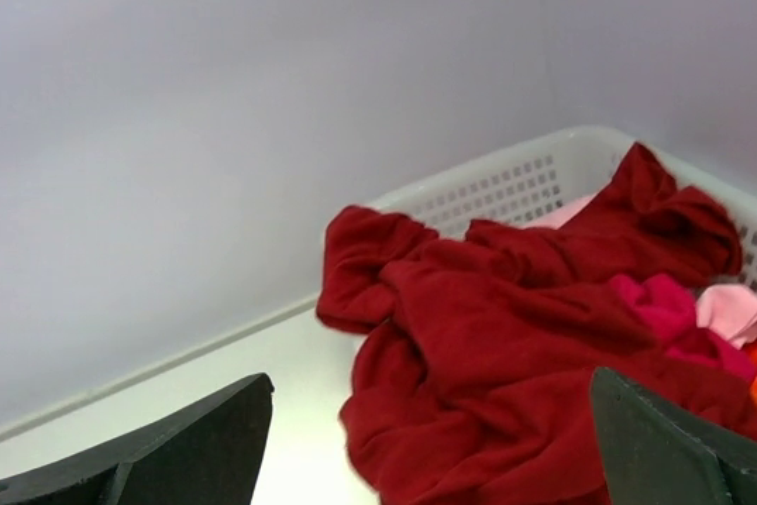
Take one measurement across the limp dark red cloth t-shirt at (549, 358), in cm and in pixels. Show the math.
Real size ~ 19.6 cm
Endpoints: (345, 403), (696, 326)
Size in pixels = sqrt((696 - 345)**2 + (403 - 326)**2) = 359 px
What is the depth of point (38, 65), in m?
0.414
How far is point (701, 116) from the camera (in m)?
0.379
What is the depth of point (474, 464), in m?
0.243
